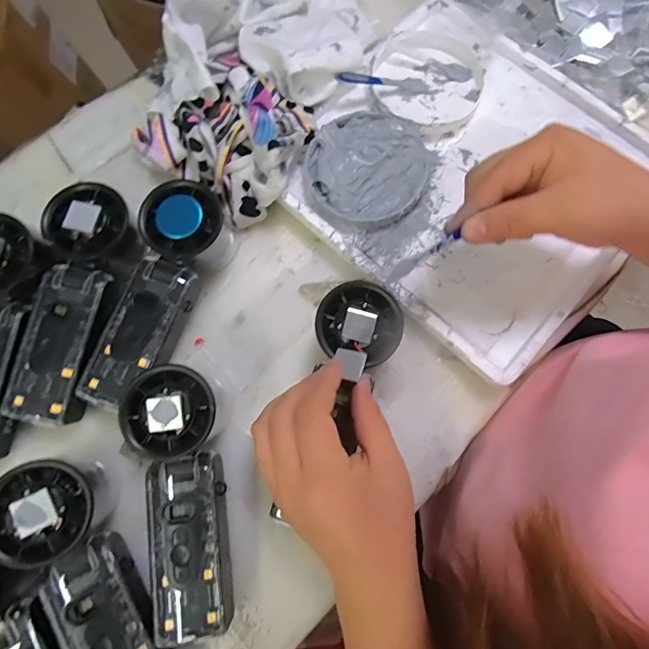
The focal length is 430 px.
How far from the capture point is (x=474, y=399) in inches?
12.83

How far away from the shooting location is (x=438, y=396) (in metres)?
0.33

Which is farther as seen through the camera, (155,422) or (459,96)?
(459,96)

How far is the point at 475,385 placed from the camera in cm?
32.6

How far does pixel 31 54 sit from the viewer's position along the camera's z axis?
85.9 cm

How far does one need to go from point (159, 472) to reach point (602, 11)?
1.789ft

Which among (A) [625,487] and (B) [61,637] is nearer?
(A) [625,487]

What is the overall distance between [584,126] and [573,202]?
7.67 inches

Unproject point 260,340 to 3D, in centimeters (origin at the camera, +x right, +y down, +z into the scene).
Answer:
(-4.9, 1.2, 34.8)

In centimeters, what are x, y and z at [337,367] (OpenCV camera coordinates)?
(0.9, 2.5, 26.3)

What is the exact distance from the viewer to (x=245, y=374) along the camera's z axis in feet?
1.11

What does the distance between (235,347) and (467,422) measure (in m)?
0.19

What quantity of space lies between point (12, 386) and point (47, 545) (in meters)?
0.11

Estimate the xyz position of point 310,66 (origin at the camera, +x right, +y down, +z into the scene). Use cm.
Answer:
(-1.0, -20.9, 33.9)

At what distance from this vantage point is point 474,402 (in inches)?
12.83

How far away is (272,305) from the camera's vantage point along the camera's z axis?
355mm

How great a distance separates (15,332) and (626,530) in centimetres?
38.7

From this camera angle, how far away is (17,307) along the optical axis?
1.084ft

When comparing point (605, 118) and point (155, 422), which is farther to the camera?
point (605, 118)

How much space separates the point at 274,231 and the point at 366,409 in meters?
0.18

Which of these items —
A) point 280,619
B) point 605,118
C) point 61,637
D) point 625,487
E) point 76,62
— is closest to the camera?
point 625,487

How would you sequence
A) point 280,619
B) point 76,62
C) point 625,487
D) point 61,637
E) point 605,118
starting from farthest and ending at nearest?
point 76,62 > point 605,118 > point 280,619 > point 61,637 > point 625,487

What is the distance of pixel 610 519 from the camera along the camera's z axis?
0.18 metres
